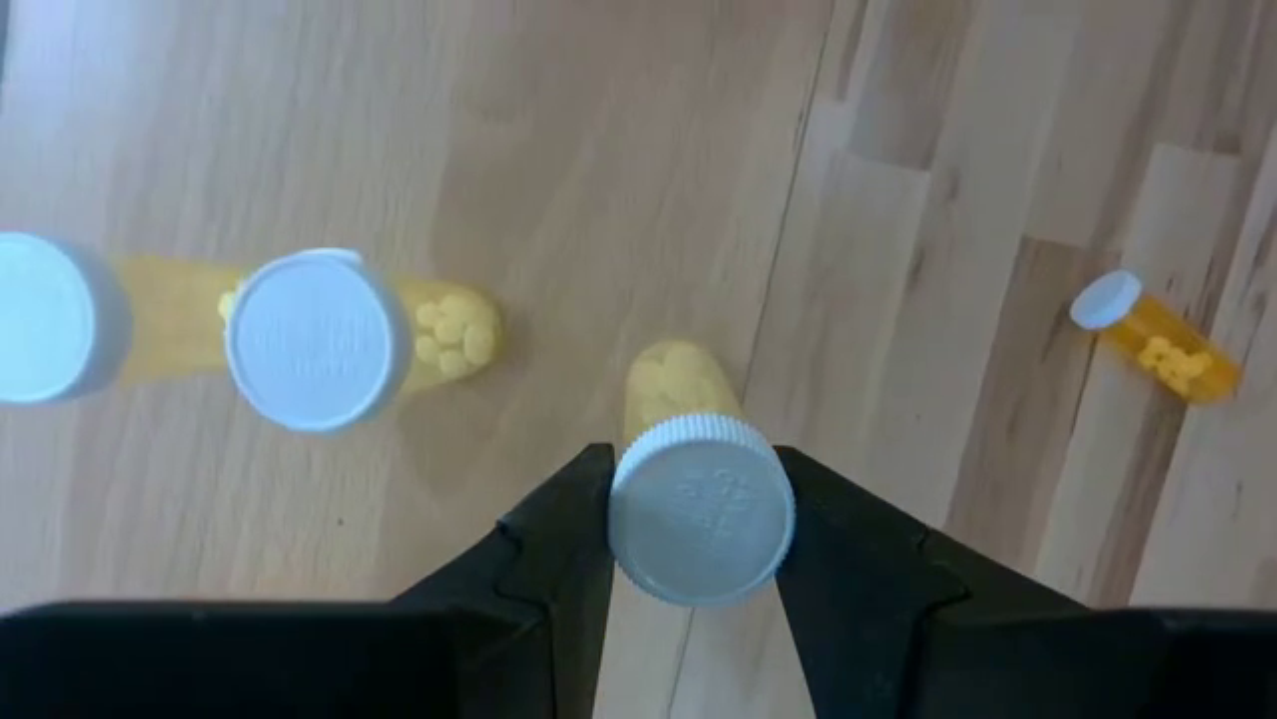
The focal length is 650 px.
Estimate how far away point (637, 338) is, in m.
0.150
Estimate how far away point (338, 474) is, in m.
0.160
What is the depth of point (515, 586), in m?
0.061
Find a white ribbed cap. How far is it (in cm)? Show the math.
Pixel: (64, 300)
Edges: (65, 244), (65, 398)
Size in the image = 398 − 244 = 154 px
True size ≈ 2.4 cm
Distance from the camera = focal length × true size / size in the image = 650 × 2.4 / 154 = 10.1 cm
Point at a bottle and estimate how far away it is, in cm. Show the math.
Pixel: (1142, 328)
Edges: (1087, 286), (1229, 392)
Size in the image = √((1229 − 1087)² + (392 − 286)²) = 177 px
True size ≈ 6.8 cm
Distance from the camera = focal length × true size / size in the image = 650 × 6.8 / 177 = 25.0 cm
